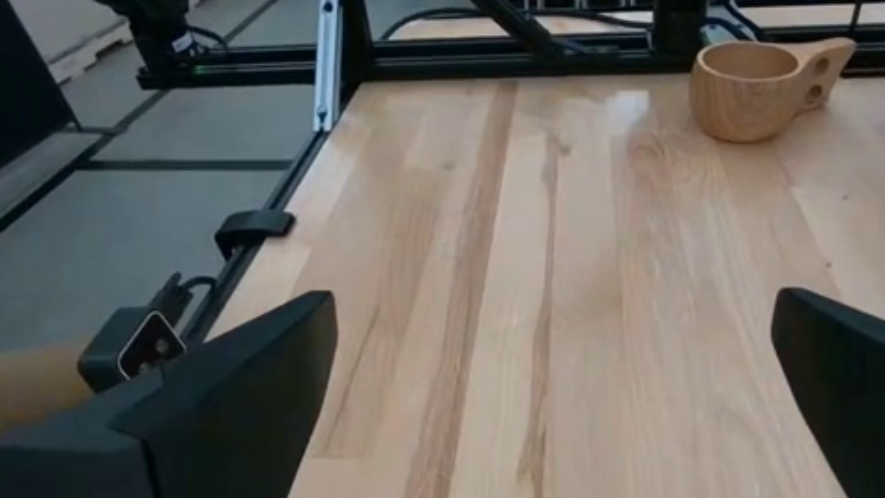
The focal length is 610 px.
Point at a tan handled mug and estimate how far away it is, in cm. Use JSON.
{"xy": [754, 87], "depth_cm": 49.8}
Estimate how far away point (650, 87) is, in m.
0.635
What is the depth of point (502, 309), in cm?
40.5
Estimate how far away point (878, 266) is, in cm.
40.8
